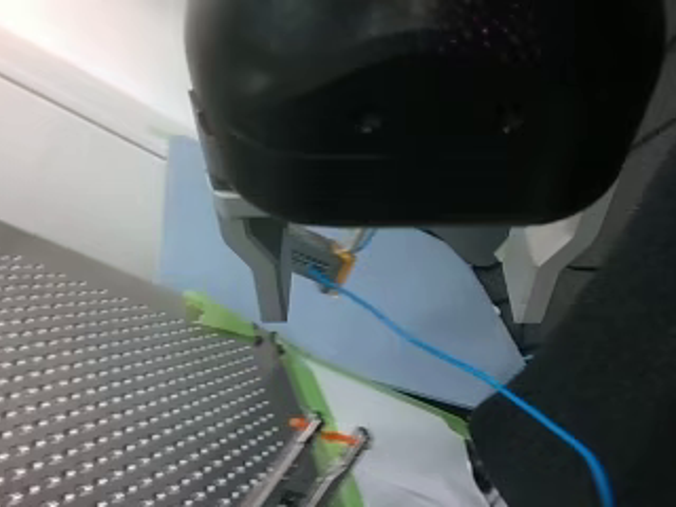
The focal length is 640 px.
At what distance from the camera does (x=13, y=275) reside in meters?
0.562

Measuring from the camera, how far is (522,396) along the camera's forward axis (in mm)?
878

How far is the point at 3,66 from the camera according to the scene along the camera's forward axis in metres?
0.989

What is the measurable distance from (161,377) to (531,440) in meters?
0.500

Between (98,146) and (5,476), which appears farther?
(98,146)

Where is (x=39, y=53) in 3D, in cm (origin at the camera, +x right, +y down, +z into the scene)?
(-50.9, -34.0, 112.2)

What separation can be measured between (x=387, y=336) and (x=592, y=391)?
0.302 m

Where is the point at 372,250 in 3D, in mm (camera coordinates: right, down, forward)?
(63, -6, 1154)

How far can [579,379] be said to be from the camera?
2.631 feet

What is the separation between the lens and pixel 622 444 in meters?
0.732

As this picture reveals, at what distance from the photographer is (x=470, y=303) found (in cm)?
118.4

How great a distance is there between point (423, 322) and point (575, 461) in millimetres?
351

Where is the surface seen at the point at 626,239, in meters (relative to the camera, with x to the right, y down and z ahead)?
(0.386, -0.018, 0.854)

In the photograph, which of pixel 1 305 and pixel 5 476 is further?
pixel 1 305

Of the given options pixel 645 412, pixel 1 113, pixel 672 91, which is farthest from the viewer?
pixel 672 91

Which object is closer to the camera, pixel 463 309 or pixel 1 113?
pixel 1 113

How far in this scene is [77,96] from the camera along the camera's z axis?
1059mm

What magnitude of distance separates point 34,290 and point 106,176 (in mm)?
557

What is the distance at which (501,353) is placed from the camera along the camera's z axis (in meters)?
1.099

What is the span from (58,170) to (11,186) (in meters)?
0.076

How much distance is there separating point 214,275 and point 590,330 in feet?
1.645

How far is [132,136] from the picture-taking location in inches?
42.62

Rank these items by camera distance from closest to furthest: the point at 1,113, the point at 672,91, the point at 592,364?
the point at 592,364
the point at 1,113
the point at 672,91
